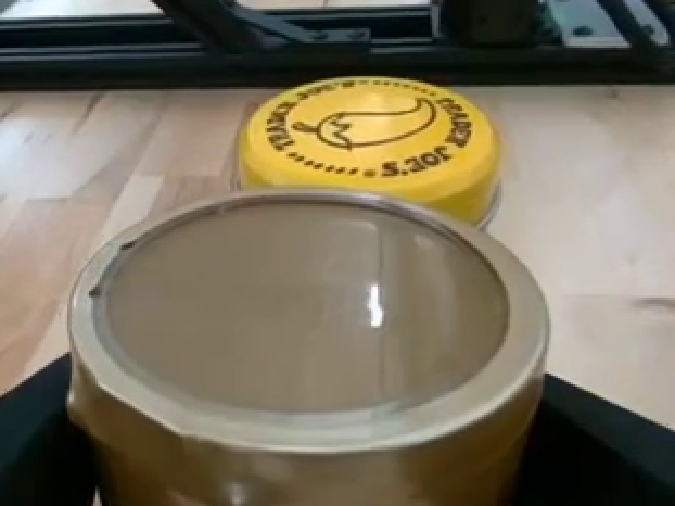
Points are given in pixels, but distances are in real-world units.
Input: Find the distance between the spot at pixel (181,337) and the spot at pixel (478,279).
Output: 1.5 in
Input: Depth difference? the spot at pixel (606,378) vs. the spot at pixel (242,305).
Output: 5.6 in
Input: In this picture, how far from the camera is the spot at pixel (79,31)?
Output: 17.1 in
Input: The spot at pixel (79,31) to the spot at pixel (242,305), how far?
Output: 16.1 in
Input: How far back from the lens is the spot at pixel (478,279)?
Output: 3.6 in
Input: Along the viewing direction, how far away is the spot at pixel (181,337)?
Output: 3.2 in
